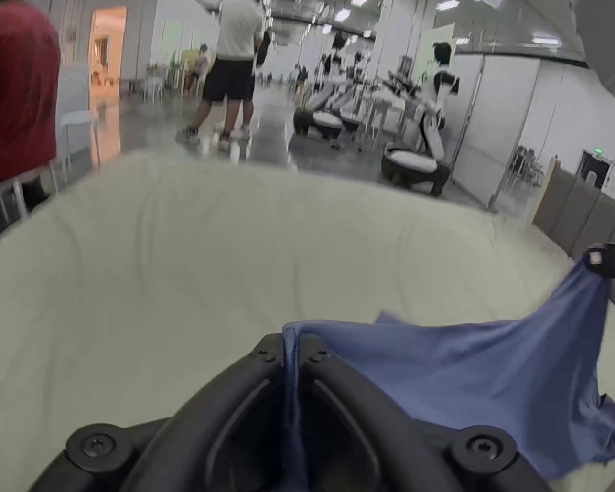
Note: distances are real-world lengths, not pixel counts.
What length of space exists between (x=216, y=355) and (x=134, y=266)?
0.751 feet

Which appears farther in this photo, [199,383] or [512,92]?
[512,92]

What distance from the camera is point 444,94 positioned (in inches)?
82.48

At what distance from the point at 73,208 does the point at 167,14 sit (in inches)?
295.13

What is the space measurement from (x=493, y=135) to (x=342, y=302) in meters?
3.229

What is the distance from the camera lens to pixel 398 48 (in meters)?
4.701

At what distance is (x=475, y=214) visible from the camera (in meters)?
1.048

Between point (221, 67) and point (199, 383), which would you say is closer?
point (199, 383)

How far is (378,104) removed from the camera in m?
3.540

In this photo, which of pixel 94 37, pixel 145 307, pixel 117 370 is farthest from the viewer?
pixel 94 37

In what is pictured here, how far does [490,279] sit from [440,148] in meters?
2.376

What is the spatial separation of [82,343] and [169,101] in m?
6.347

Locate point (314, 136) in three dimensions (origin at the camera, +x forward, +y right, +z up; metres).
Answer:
(3.805, 0.111, 1.613)

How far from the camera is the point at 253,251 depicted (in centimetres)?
53.1

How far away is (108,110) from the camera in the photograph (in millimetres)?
3660

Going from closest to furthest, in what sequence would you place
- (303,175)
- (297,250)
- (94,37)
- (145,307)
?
1. (145,307)
2. (297,250)
3. (303,175)
4. (94,37)

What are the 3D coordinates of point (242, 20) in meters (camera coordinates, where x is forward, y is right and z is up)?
(1.779, -0.551, 1.973)

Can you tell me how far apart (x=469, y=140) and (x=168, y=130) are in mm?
3871

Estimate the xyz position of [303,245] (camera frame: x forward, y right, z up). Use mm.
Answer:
(589, -8, 1)

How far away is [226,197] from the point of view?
27.56 inches

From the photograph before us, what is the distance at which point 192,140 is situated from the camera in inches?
99.94

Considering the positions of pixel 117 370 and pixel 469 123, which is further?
pixel 469 123

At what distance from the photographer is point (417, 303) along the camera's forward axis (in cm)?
49.9
